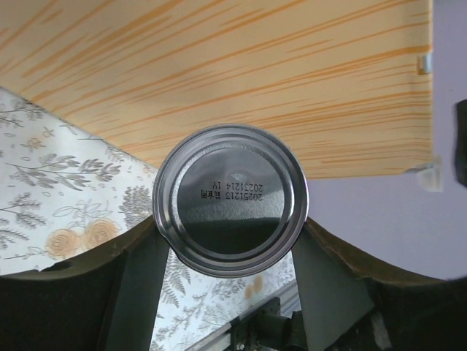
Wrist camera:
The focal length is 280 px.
### For my lab report, what is the width of the can?
about 6.3 centimetres

### How far is the can from me, looking through this camera?
about 11.7 centimetres

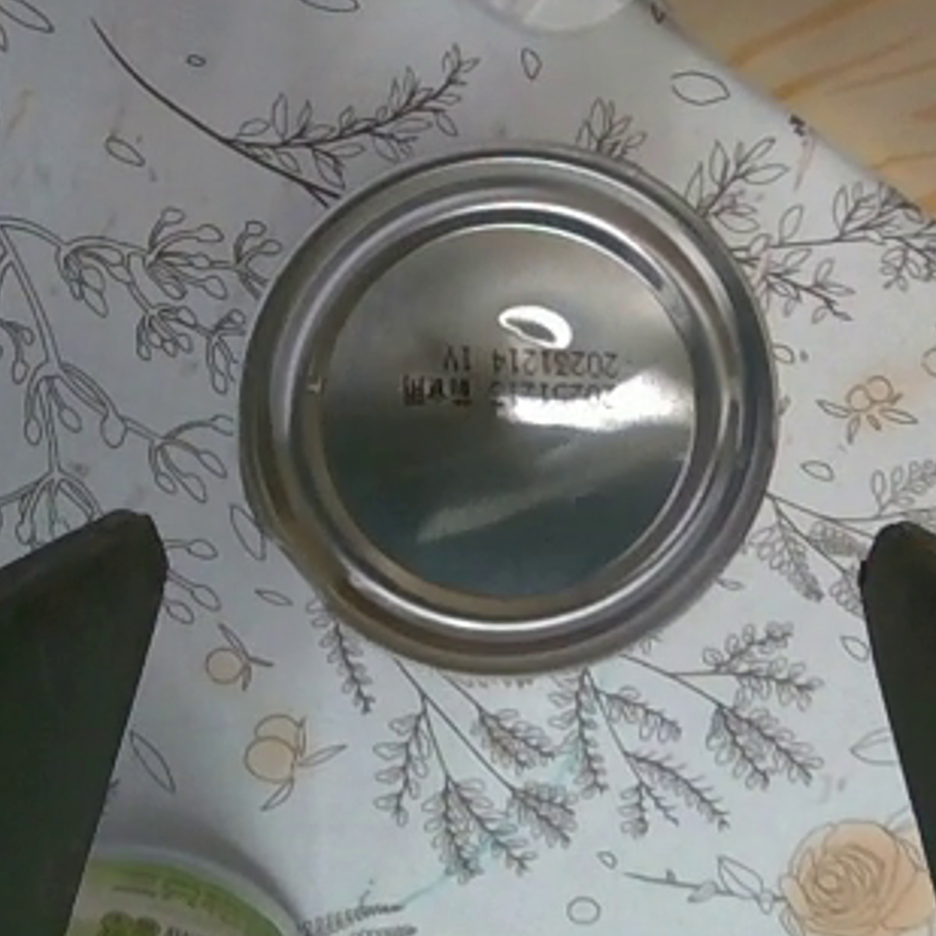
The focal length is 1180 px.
### How far is the can located at <510, 395> from me, looking through this camera?
about 13.7 centimetres

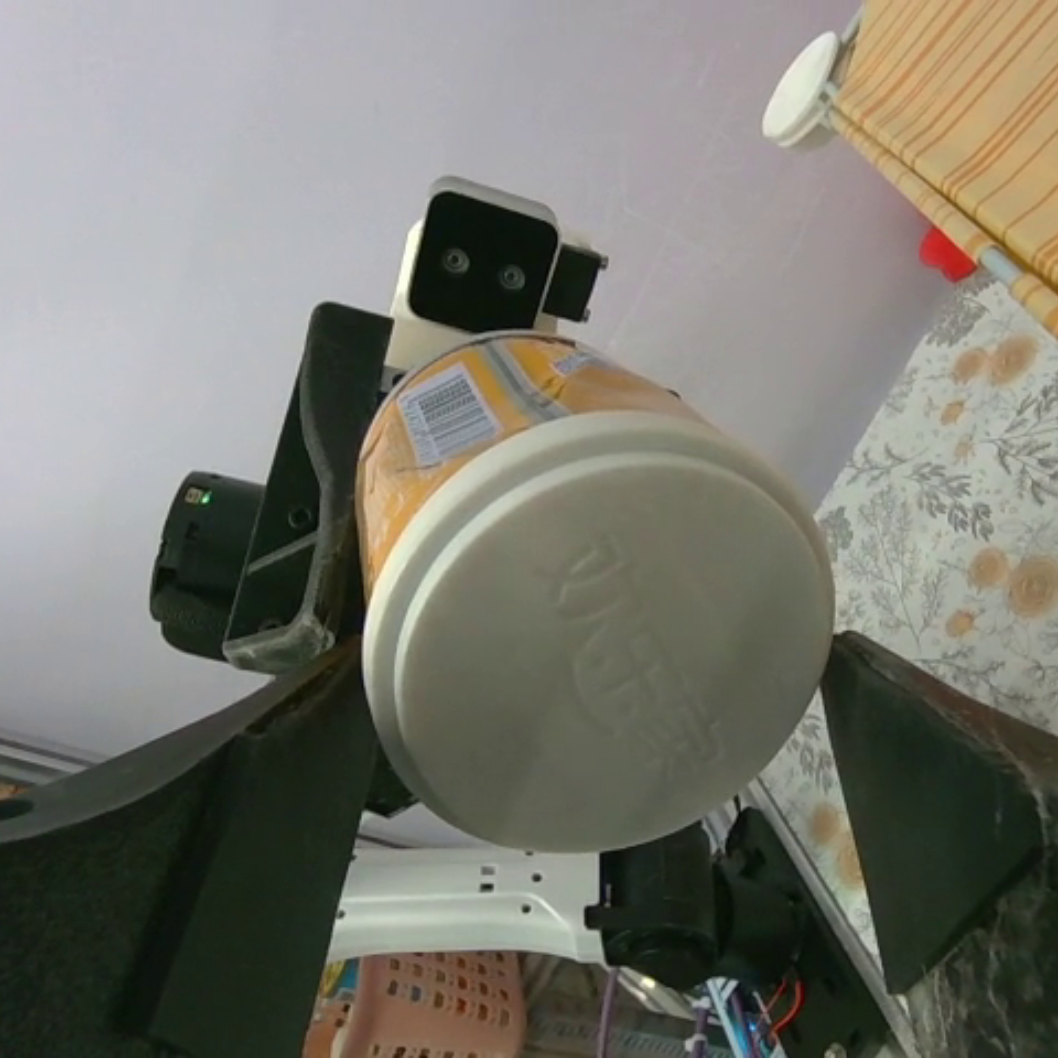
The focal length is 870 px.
### How far is the white cap located at <598, 638> from me, looking through this camera?
about 11.6 centimetres

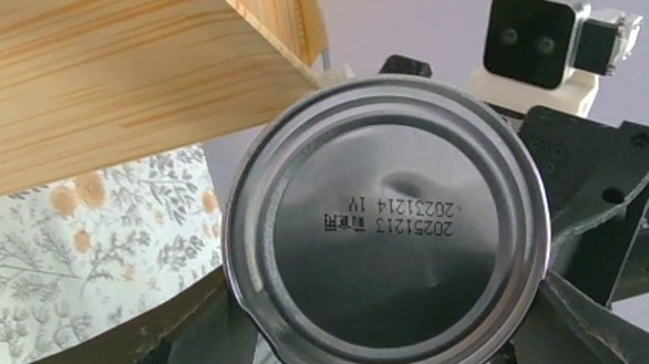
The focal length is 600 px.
### How far is the can from me, looking through this camera?
about 11.8 centimetres

